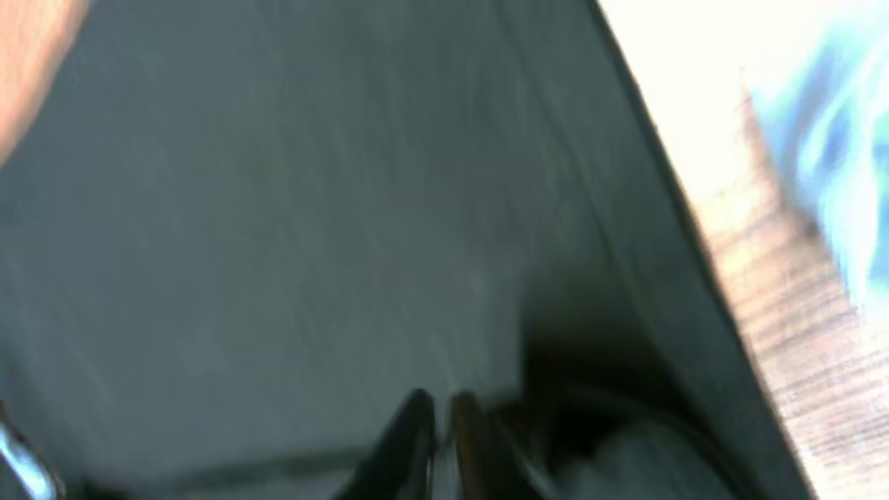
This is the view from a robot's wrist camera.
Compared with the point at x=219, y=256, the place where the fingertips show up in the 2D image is lower.
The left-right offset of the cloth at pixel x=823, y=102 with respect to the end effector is 6.6 centimetres to the right.
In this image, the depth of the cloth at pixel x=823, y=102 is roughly 7.6 centimetres.
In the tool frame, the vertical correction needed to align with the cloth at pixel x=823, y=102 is 6.2 centimetres up.
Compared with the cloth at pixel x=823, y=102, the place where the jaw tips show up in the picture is lower.
